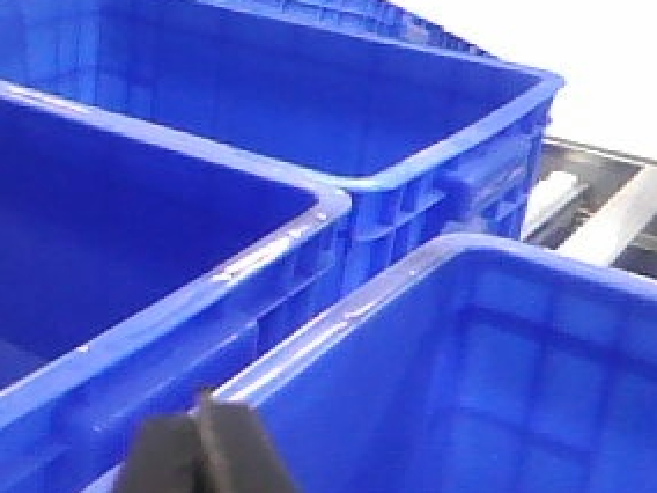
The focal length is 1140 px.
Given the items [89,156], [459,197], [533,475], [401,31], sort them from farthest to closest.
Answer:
[401,31]
[459,197]
[89,156]
[533,475]

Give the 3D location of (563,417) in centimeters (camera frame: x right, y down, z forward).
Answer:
(10.0, 7.3, 51.8)

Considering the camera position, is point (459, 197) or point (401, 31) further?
point (401, 31)

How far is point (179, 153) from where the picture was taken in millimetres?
570

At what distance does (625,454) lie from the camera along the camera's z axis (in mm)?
509

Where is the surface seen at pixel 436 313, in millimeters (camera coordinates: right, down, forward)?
(45, 28, 497)

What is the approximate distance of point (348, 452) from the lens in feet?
1.471

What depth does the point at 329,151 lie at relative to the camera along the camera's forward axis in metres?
0.899

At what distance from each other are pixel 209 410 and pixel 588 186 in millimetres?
1092

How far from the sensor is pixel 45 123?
23.86 inches

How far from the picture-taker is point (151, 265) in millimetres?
599

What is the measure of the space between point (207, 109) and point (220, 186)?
0.395m

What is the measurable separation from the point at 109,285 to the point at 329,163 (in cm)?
32.3

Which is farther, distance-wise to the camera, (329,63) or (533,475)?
(329,63)

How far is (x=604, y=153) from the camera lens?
1.168 meters

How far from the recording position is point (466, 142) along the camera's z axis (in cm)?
65.0

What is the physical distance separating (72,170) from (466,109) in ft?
1.107
